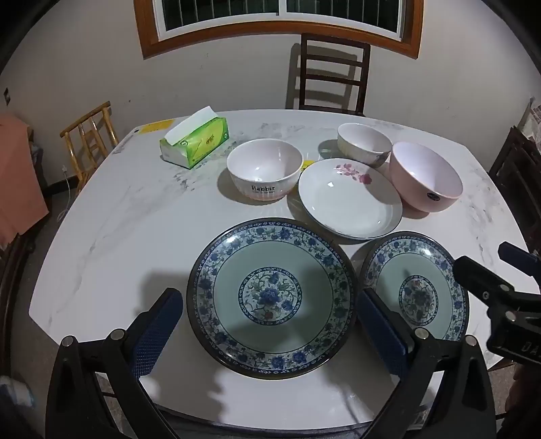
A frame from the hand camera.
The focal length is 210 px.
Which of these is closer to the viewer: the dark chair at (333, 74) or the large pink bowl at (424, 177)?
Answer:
large pink bowl
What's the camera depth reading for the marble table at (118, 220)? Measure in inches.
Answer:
12.6
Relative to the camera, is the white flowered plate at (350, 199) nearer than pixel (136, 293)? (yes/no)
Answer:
no
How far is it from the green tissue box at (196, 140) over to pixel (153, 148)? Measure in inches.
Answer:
7.6
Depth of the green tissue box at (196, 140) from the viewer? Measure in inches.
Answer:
14.4
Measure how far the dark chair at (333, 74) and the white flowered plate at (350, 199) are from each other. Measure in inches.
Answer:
38.1
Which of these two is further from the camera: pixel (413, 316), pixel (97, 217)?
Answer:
pixel (97, 217)
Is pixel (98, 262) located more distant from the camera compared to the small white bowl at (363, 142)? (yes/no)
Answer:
no
